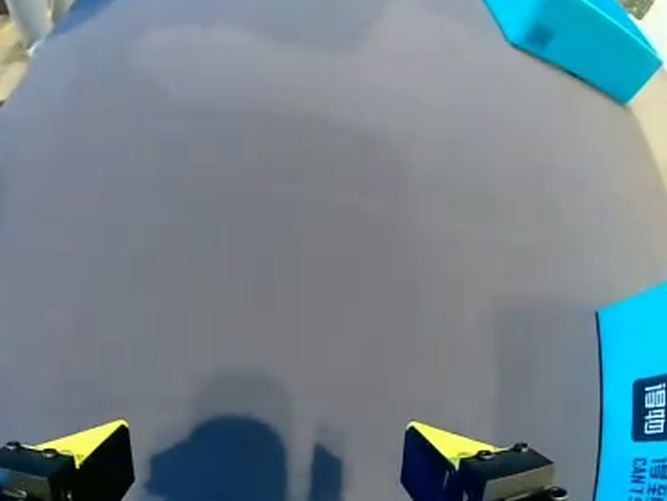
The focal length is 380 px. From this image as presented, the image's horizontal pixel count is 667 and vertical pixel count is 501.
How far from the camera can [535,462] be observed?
6.9 centimetres

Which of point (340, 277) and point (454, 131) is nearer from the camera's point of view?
point (340, 277)

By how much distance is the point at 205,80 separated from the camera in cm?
33.0

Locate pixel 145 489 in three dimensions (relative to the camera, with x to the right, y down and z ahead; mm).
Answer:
(-119, 156, 191)

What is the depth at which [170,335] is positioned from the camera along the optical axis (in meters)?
0.235

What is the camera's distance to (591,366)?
300 mm

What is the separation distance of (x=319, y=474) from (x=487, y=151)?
0.335 m

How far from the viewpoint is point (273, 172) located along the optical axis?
0.301 meters

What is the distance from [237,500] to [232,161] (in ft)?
0.836

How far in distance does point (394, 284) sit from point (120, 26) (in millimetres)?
426

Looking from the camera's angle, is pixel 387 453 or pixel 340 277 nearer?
pixel 387 453

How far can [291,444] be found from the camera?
225mm

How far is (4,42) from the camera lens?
1266 millimetres

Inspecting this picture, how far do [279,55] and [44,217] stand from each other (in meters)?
0.279

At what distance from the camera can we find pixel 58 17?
1.178 meters

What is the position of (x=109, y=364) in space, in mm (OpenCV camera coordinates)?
(-151, 76, 217)

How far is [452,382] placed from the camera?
0.869 ft

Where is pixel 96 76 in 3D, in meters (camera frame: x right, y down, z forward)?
(-0.235, -0.191, 0.312)

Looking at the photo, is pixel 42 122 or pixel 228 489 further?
pixel 42 122

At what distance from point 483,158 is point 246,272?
0.261 metres

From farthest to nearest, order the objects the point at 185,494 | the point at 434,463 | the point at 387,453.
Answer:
the point at 387,453 > the point at 185,494 > the point at 434,463

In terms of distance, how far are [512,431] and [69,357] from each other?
1.129ft

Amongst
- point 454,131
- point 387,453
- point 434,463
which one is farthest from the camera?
point 454,131
